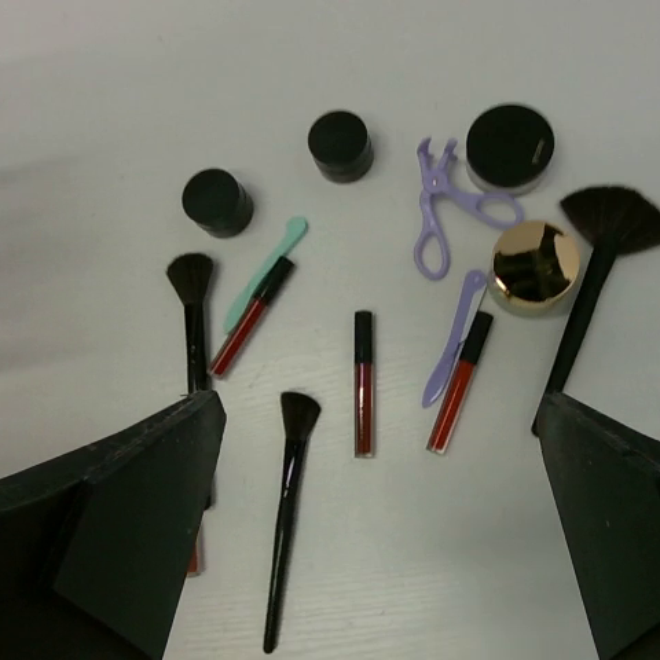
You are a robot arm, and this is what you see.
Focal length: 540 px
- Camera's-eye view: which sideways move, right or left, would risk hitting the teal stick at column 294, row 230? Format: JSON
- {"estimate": "left"}
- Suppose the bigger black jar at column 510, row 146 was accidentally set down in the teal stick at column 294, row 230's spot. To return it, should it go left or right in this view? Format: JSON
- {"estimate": "right"}
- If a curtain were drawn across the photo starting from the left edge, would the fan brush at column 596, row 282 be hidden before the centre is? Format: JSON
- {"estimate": "no"}
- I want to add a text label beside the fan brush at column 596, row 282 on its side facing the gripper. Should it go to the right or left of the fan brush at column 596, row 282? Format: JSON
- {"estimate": "left"}
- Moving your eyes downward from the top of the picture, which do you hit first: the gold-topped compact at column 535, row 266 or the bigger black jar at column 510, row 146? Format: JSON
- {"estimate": "the bigger black jar"}
